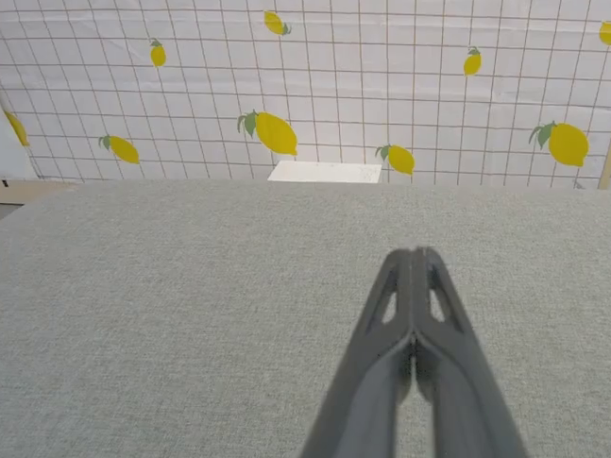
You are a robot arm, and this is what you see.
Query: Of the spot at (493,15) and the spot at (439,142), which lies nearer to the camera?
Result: spot at (493,15)
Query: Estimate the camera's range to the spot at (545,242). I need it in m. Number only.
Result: 0.331
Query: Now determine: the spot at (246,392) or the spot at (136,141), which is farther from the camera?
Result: spot at (136,141)
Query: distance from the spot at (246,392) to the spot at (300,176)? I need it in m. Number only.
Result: 0.744
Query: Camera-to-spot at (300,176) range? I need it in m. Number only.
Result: 0.973
